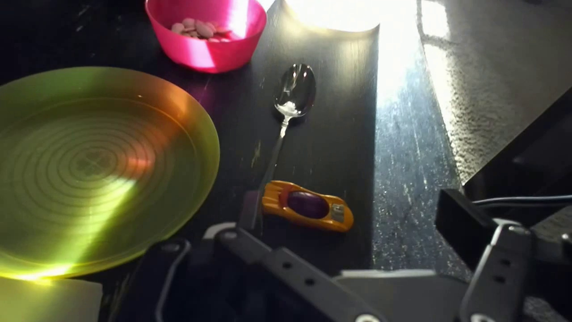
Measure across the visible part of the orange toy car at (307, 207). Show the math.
Real size: about 2.8 cm
Endpoints: (302, 225), (313, 191)
Apparent size = sqrt((313 - 302)^2 + (225 - 191)^2) = 36 px
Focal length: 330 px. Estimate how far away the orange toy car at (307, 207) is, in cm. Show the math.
Depth = focal length * real size / apparent size = 330 * 2.8 / 36 = 25.7 cm
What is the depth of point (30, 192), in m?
0.228
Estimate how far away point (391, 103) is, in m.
0.385
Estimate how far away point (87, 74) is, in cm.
28.5
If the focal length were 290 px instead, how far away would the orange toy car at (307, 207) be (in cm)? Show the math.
Depth = focal length * real size / apparent size = 290 * 2.8 / 36 = 22.6 cm
